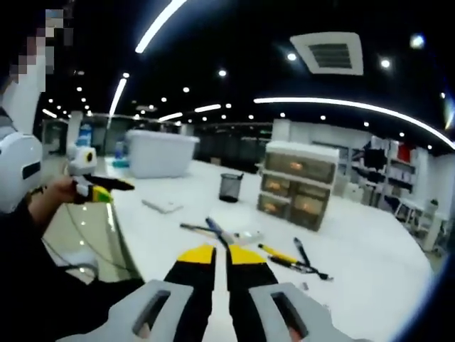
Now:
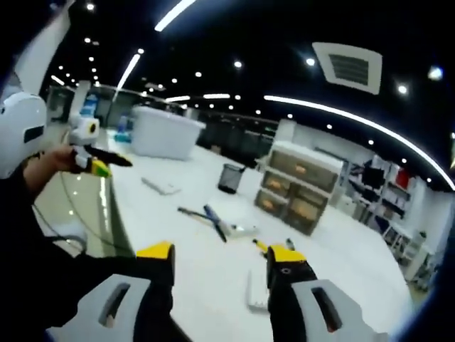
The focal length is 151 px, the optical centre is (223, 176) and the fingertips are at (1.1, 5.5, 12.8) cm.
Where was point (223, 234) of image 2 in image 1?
[227, 243]
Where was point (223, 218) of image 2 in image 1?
[225, 228]
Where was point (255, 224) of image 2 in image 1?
[259, 229]
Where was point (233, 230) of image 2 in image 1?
[236, 238]
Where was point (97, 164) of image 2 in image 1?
[98, 190]
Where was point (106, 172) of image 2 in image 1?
[108, 197]
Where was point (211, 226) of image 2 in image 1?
[215, 238]
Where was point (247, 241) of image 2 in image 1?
[253, 247]
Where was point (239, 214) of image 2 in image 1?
[242, 221]
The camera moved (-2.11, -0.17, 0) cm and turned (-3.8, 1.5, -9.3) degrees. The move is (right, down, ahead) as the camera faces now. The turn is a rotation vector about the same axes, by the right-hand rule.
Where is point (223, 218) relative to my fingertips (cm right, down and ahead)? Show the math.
In image 1: (225, 228)
Lens distortion: small
Corrected for the turn = (225, 228) rotated by (3.8, -1.5, 9.3) degrees = (214, 216)
Parallax in x = 214 - 223 = -9 px, too small to triangulate
Depth by eye ≈ 34.0 cm
Right of the camera ≈ 0.1 cm
Down from the camera ≈ 9.7 cm
Offset = (right, down, depth) - fingertips = (0.1, 9.7, 34.0) - (1.1, 5.5, 12.8) = (-1.0, 4.2, 21.2) cm
Between the fingers? no
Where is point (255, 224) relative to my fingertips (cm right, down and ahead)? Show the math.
In image 1: (259, 229)
Lens distortion: small
Corrected for the turn = (259, 229) rotated by (3.8, -1.5, 9.3) degrees = (246, 222)
Parallax in x = 246 - 255 = -9 px, too small to triangulate
Depth by eye ≈ 35.7 cm
Right of the camera ≈ 8.0 cm
Down from the camera ≈ 12.1 cm
Offset = (right, down, depth) - fingertips = (8.0, 12.1, 35.7) - (1.1, 5.5, 12.8) = (6.9, 6.6, 22.9) cm
Between the fingers? no
